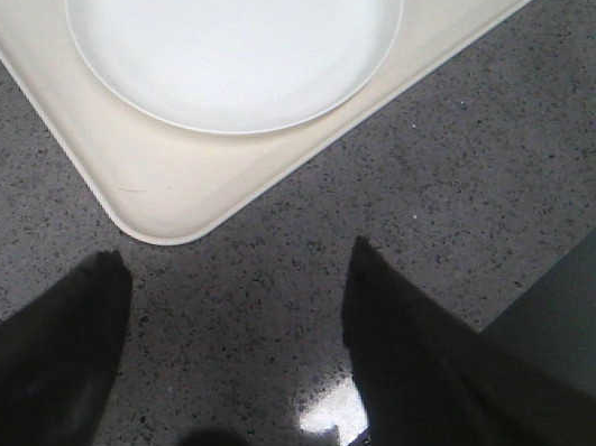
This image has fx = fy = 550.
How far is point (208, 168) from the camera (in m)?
0.283
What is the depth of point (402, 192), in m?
0.279
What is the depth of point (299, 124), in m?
0.292
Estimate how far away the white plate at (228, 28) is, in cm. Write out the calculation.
True size ≈ 17.7 cm
Opposite edges: (70, 28), (397, 28)
Size in pixels = 397 − 70 = 327 px
Distance from the camera = focal length × true size / size in pixels = 550 × 17.7 / 327 = 29.8 cm
